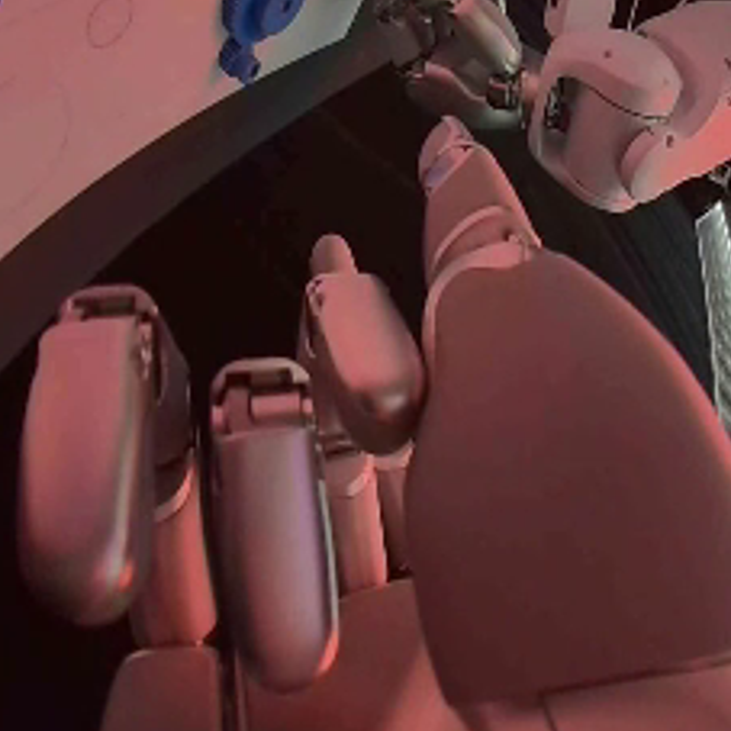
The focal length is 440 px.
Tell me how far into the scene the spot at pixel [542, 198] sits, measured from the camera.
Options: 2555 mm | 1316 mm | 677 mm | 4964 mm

1316 mm

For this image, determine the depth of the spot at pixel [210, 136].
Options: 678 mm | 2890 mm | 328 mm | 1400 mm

328 mm

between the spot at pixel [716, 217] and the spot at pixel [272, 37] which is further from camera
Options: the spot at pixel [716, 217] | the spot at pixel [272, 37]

the spot at pixel [716, 217]

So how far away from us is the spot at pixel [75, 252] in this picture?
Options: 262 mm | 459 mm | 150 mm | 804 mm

262 mm

